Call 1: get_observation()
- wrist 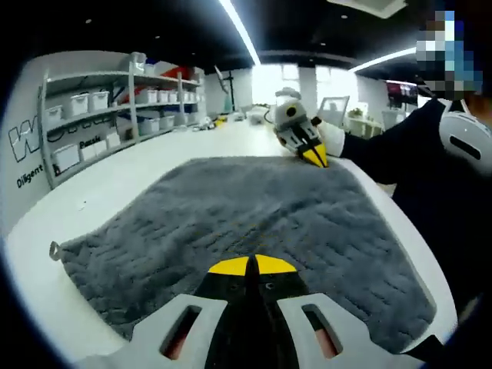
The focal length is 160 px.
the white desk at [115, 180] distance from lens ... 12.7 inches
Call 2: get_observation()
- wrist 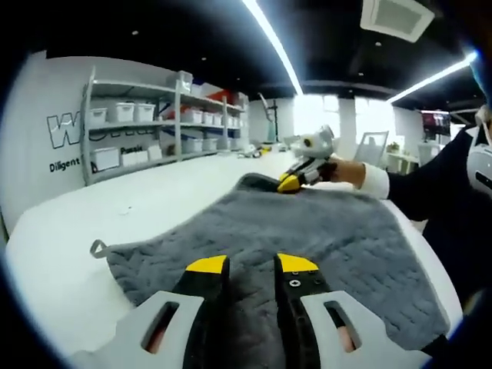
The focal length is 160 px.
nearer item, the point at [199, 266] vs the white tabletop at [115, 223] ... the point at [199, 266]
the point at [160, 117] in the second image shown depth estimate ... 87.7 inches
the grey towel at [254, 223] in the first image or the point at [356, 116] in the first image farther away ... the point at [356, 116] in the first image
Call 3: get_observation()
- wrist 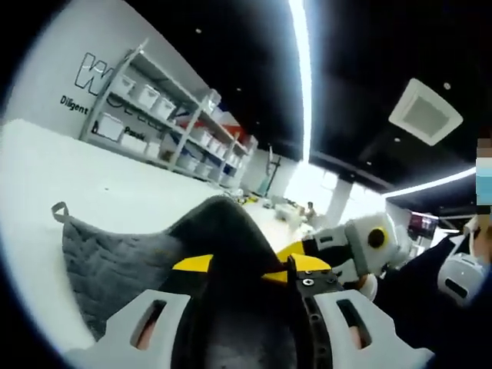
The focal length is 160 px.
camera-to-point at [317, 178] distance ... 226.4 inches
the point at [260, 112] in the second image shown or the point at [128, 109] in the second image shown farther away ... the point at [260, 112] in the second image shown
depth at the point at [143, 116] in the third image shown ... 83.2 inches
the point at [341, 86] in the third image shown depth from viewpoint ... 75.1 inches
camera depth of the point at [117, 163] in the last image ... 20.0 inches
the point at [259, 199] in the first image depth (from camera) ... 7.6 inches
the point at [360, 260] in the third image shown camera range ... 5.8 inches
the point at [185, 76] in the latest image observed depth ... 97.6 inches
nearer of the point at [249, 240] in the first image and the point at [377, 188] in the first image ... the point at [249, 240] in the first image
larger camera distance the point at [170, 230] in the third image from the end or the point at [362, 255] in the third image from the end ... the point at [170, 230] in the third image from the end
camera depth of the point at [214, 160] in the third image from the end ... 13.1 inches
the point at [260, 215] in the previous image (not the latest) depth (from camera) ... 9.9 inches
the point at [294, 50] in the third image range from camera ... 64.0 inches
